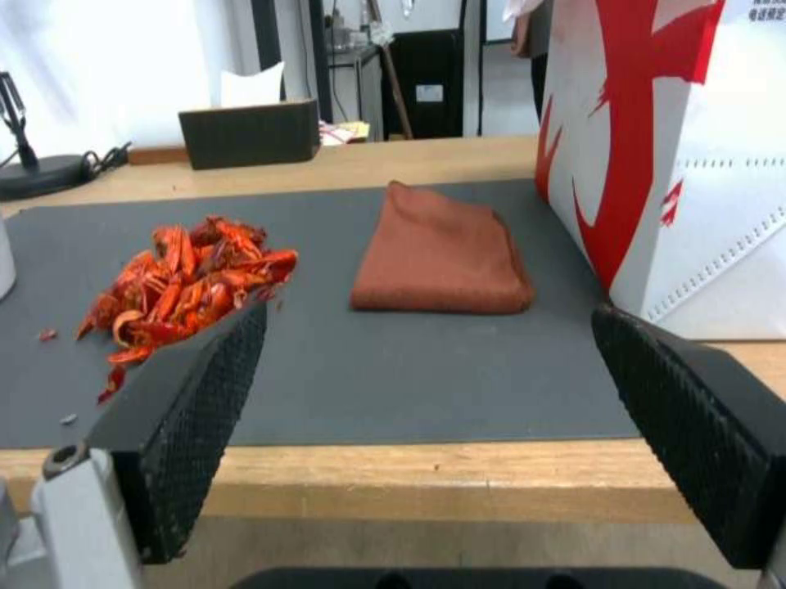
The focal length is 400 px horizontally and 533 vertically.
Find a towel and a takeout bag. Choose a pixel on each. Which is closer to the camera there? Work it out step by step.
Towel: pixel (440, 254), depth ≈ 37.0 cm
Takeout bag: pixel (661, 146), depth ≈ 25.4 cm
Compare the depths: 25.4 < 37.0
Closer: takeout bag
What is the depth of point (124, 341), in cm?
30.0
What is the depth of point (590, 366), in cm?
27.3
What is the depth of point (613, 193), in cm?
31.3
